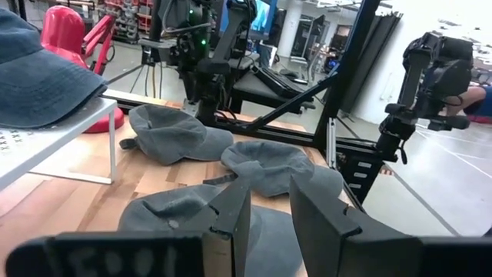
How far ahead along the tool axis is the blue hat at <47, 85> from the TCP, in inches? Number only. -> 7
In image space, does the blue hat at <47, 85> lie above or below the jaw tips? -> above
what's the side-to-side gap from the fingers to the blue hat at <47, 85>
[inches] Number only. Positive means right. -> -9
